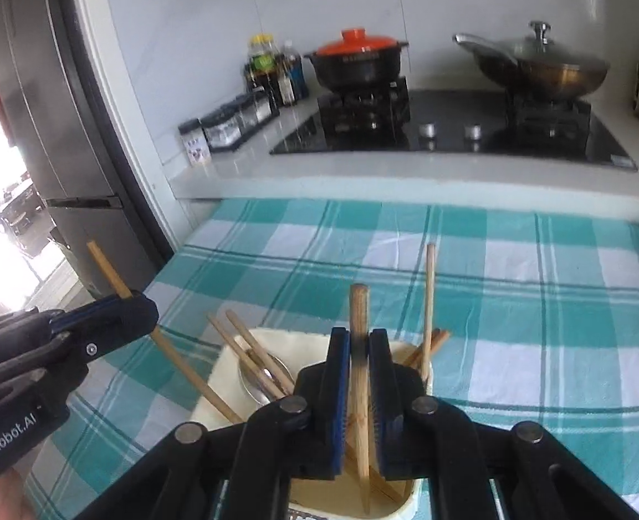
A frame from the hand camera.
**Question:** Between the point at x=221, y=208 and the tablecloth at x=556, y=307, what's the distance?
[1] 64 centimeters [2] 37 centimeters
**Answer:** 1

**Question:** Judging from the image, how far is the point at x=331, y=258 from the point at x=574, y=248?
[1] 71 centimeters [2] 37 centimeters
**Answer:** 2

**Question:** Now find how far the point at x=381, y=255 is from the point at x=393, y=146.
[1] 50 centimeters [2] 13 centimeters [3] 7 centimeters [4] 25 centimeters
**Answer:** 4

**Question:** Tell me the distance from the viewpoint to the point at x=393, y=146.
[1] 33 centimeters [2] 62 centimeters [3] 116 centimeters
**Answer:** 2

